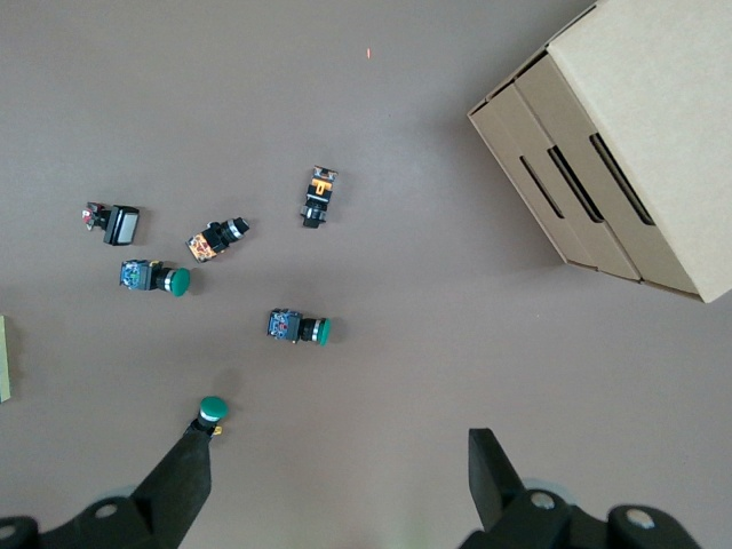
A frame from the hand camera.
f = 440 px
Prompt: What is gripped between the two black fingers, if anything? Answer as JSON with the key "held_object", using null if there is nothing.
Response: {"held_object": null}

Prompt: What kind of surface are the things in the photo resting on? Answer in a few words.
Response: A plain grey flat surface

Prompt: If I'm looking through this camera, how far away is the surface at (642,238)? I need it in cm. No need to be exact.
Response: approximately 38 centimetres

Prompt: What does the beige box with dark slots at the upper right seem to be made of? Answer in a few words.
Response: Cardboard or wood-like board

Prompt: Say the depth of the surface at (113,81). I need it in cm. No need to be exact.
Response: approximately 55 centimetres

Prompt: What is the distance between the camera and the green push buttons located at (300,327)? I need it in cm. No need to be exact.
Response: approximately 59 centimetres

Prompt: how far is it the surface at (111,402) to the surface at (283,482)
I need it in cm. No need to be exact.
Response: approximately 27 centimetres

